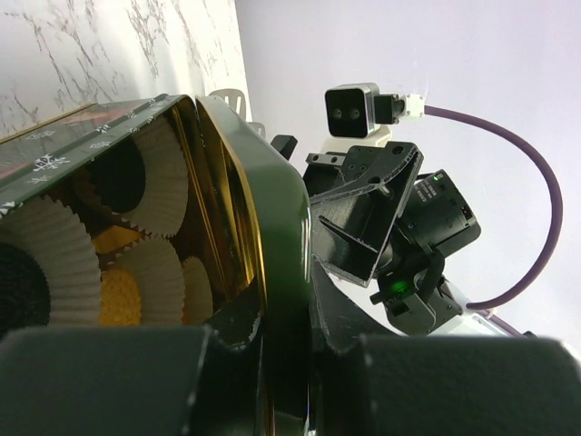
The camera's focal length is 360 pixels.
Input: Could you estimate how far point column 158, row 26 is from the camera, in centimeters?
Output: That's 28.6 centimeters.
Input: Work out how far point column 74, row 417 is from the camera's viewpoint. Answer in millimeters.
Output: About 29 millimeters from the camera.
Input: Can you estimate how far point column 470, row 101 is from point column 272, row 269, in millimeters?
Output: The distance is about 693 millimeters.
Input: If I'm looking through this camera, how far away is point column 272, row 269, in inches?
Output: 3.5 inches, roughly.
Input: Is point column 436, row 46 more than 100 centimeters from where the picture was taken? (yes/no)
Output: no
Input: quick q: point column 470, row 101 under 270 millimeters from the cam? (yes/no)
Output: no
